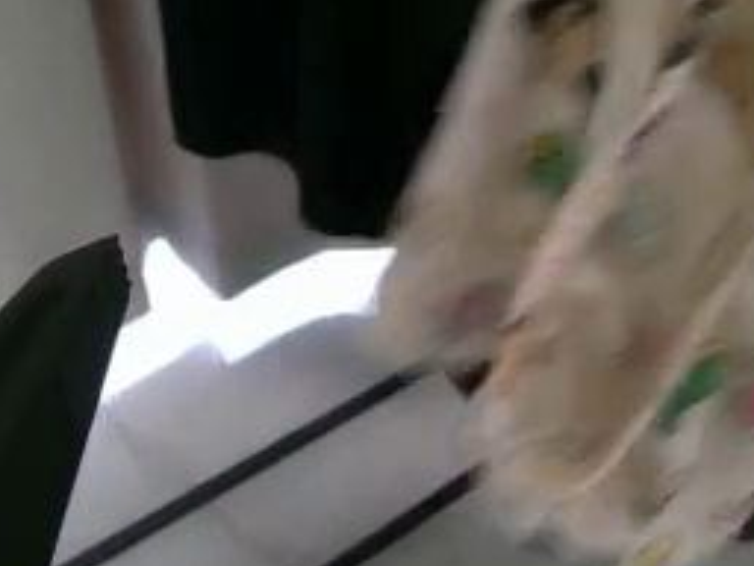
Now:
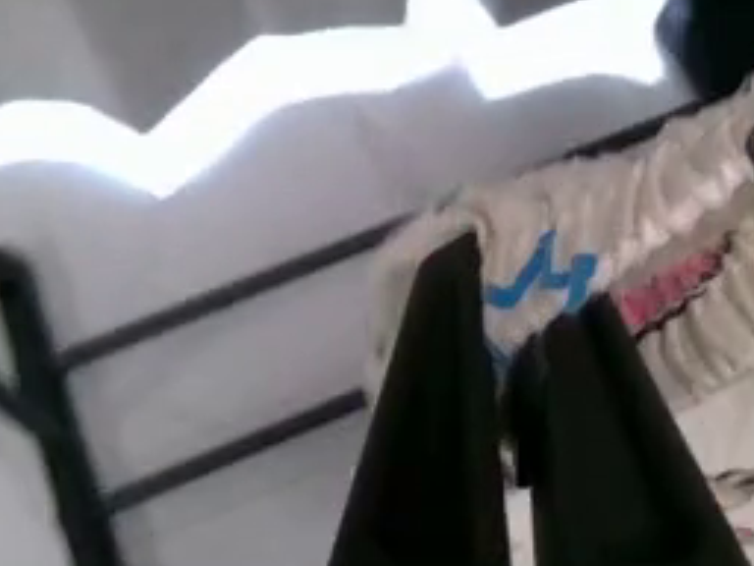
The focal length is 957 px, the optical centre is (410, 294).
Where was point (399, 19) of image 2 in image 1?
[146, 307]
